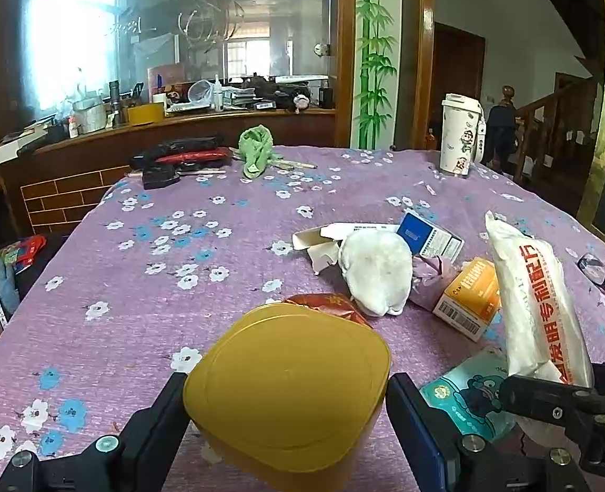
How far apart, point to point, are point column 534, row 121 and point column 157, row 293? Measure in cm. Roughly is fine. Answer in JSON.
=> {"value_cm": 358}
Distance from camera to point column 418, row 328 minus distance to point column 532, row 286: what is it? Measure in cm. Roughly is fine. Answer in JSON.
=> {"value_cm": 11}
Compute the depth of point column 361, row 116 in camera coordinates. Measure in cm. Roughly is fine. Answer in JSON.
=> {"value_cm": 104}
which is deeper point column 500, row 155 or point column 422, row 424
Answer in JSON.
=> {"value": "point column 500, row 155"}
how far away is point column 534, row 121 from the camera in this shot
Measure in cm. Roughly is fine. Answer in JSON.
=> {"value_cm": 247}
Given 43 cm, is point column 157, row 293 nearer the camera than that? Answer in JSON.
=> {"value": true}
